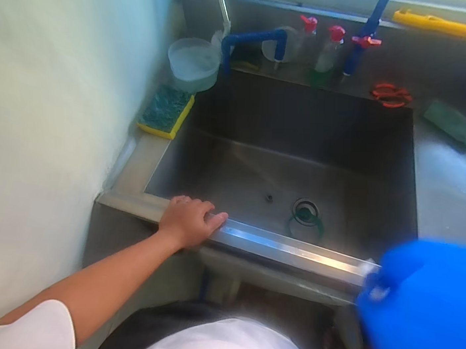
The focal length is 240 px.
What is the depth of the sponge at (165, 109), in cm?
61.3
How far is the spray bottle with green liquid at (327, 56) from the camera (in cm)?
62.7
